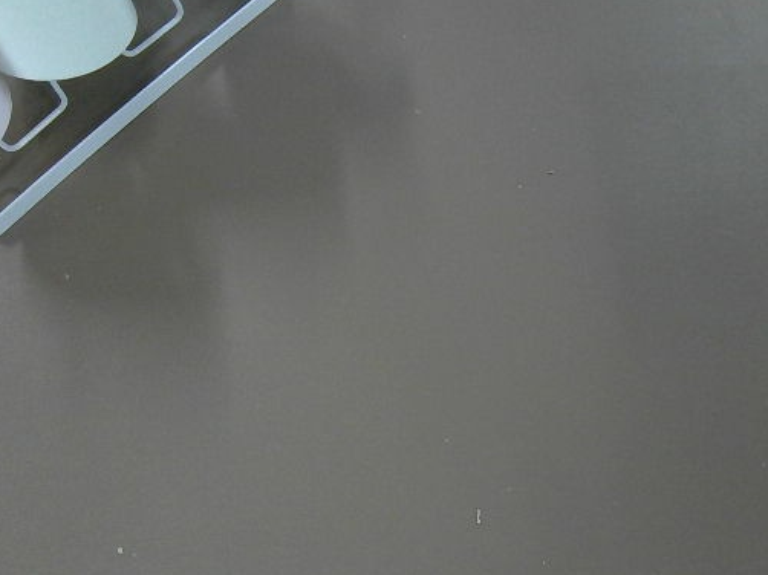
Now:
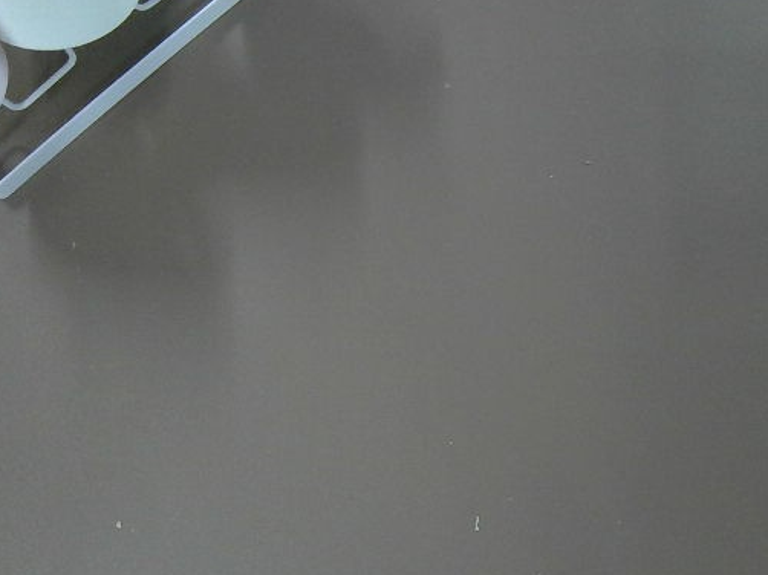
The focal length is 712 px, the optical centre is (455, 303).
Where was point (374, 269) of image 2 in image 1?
[361, 281]
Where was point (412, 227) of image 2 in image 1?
[395, 239]
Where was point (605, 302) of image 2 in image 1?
[580, 296]
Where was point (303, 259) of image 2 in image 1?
[293, 275]
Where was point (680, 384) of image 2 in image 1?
[658, 367]
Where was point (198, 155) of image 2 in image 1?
[186, 185]
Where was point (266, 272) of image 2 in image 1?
[258, 290]
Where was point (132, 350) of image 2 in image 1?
[129, 374]
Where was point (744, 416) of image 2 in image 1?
[720, 393]
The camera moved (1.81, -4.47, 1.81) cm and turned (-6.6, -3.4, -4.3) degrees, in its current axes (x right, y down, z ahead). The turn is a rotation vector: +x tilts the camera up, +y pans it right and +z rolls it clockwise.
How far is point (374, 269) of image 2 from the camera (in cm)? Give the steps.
In image 1: (361, 281)
Lens distortion: small
Without the rotation = (361, 281) rotated by (6.6, 3.4, 4.3) degrees = (408, 193)
Shift in y = 193 - 269 = -76 px
Pixels from centre = 193 - 303 = -110 px
Depth = (focal length · move down - pixels from centre · move ahead) / shift = (712 · (-4.47) - (-110) · 1.81) / (-76) = (-3182.64 - (-199.1)) / (-76) = -2983.54 / (-76) = 39.3 cm
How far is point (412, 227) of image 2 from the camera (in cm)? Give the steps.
In image 1: (395, 239)
Lens distortion: small
Without the rotation = (395, 239) rotated by (6.6, 3.4, 4.3) degrees = (445, 153)
Shift in y = 153 - 227 = -74 px
Pixels from centre = 153 - 303 = -150 px
Depth = (focal length · move down - pixels from centre · move ahead) / shift = (712 · (-4.47) - (-150) · 1.81) / (-74) = (-3182.64 - (-271.5)) / (-74) = -2911.14 / (-74) = 39.3 cm
